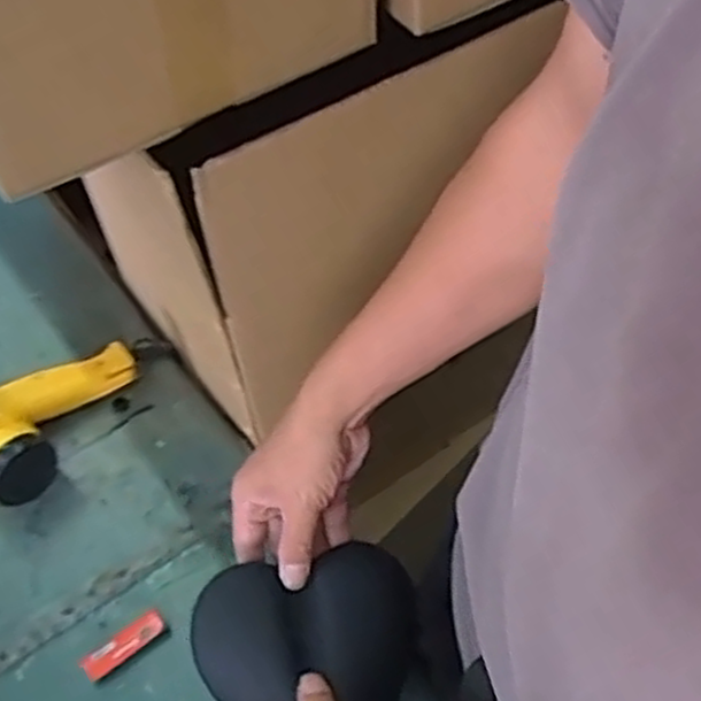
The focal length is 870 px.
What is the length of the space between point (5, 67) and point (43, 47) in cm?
2.6

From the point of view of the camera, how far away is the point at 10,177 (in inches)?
23.28

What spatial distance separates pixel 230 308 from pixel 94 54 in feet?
0.68

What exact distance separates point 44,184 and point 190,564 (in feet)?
1.18

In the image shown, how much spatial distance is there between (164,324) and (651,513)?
725 millimetres

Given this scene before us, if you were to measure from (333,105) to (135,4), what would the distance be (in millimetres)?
147

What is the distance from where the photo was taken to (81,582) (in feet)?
2.57

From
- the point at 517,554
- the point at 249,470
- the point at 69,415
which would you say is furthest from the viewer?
the point at 69,415

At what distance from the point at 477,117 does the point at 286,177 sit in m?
0.17

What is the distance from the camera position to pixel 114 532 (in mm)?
814

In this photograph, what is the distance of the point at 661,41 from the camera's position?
0.24m

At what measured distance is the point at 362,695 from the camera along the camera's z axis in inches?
22.18

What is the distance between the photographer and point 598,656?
12.57 inches

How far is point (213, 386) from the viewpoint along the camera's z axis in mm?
911

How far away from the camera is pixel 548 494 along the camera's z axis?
324 millimetres

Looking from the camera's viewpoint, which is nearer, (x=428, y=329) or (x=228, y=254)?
(x=428, y=329)

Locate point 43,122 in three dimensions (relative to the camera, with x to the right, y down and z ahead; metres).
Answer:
(-0.197, -0.146, 0.585)

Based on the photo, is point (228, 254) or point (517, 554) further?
point (228, 254)

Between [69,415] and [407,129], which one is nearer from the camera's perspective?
[407,129]

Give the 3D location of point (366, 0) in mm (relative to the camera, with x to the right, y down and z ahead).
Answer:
(12, -254, 655)

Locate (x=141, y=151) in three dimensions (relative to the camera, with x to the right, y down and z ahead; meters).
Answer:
(-0.145, -0.138, 0.629)

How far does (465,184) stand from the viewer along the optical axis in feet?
1.70

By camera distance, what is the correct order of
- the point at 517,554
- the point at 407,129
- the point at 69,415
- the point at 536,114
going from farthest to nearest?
the point at 69,415, the point at 407,129, the point at 536,114, the point at 517,554
